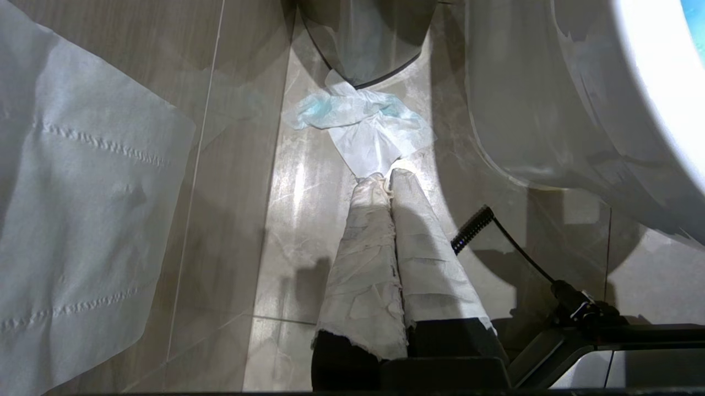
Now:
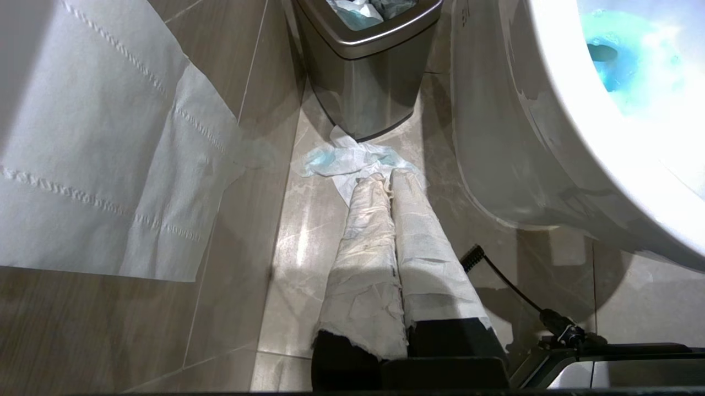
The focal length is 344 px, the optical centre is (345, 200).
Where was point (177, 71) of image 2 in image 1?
[29, 60]
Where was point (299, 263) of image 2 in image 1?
[295, 225]
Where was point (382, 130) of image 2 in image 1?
[385, 74]
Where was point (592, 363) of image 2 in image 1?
[611, 352]
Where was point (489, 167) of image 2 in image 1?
[508, 121]
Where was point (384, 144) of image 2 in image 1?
[386, 91]
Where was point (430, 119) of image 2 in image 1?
[440, 60]
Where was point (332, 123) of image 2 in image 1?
[328, 66]
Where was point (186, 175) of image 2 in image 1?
[91, 222]
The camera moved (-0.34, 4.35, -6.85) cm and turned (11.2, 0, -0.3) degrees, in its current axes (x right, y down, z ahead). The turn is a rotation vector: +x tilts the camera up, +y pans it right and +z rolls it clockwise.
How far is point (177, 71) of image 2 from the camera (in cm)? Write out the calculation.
Same point in image 1: (29, 60)
Lens distortion: small
Without the rotation = (29, 60) rotated by (-11.2, 0, 0.3) degrees = (48, 132)
Disparity in x = 48 - 177 = -129 px
Pixels from centre = 48 - 345 = -297 px
Depth = (focal length · move right - pixels from centre · move ahead) / disparity = (344 · (-0.34) - (-297) · (-6.85)) / (-129) = (-116.96 - 2034.45) / (-129) = -2151.41 / (-129) = 16.7 cm
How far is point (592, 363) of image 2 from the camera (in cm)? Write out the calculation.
Same point in image 1: (611, 352)
Lens distortion: too large to triangulate
Depth ≈ 38.8 cm
